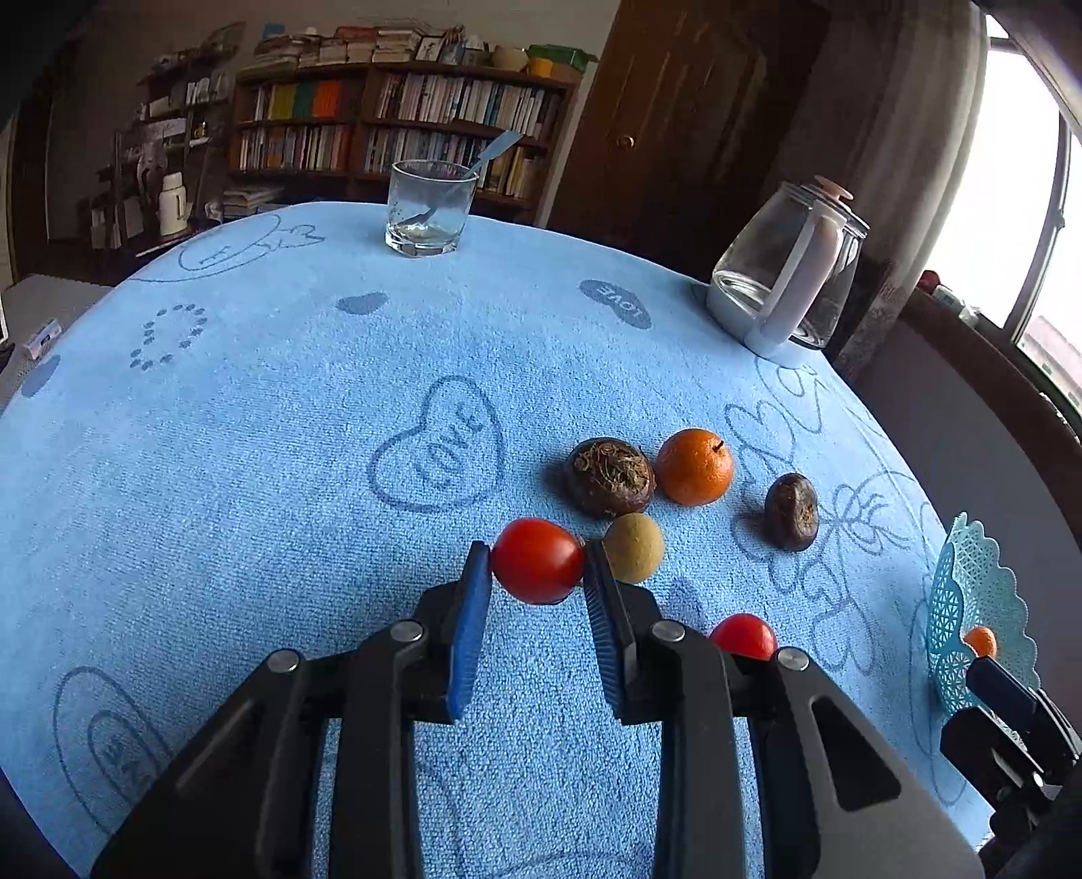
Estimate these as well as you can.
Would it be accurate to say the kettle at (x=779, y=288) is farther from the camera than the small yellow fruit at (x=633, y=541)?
yes

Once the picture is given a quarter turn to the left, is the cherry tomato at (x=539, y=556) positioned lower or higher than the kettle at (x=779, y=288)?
lower

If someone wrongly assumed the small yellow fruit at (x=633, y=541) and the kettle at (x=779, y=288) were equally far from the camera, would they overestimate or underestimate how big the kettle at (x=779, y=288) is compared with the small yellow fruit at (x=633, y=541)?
underestimate

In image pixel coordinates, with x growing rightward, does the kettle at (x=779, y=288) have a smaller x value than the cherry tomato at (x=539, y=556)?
no

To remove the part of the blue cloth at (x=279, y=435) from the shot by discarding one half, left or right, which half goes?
left

